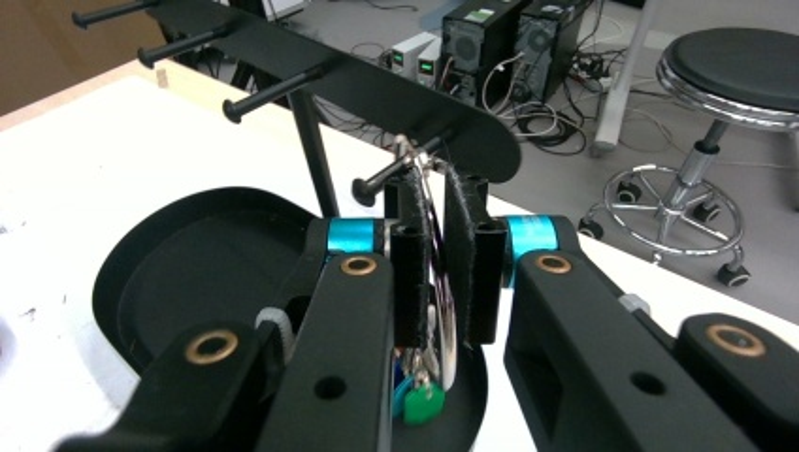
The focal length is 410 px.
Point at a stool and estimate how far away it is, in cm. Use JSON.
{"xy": [728, 68], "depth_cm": 73.4}
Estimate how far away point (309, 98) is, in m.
0.210
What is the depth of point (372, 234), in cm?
9.4
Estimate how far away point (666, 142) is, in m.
1.444
